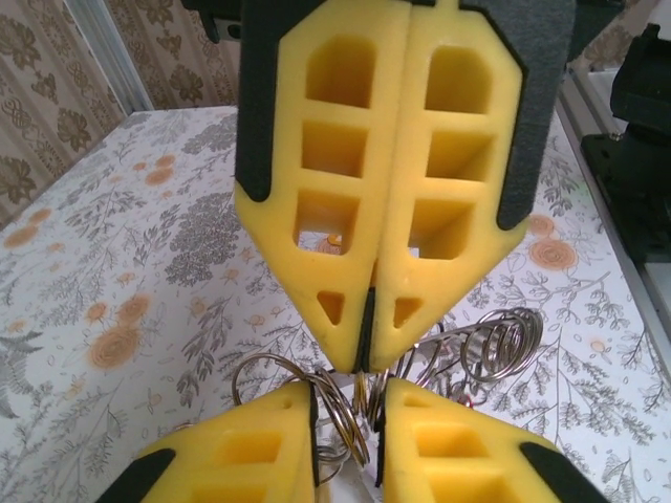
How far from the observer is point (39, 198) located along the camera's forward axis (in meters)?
0.570

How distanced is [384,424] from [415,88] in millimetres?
58

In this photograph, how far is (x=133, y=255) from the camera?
17.71 inches

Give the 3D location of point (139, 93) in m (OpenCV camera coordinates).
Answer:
(-0.381, -0.303, 0.775)

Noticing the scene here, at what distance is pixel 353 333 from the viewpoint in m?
0.072

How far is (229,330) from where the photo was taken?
35.6 cm

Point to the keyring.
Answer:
(338,419)

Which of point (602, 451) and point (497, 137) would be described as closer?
point (497, 137)

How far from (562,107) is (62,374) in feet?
2.131

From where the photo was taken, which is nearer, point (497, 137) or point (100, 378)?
point (497, 137)

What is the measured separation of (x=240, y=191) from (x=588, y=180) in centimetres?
46.6

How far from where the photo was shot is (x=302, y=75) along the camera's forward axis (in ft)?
0.209

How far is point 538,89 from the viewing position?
6.6 cm

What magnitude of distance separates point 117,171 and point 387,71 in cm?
63.2

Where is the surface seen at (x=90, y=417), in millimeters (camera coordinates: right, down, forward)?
(-193, 129, 314)

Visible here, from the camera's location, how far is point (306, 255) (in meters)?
0.069

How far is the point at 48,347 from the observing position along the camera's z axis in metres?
0.371

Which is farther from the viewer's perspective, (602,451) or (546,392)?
(546,392)
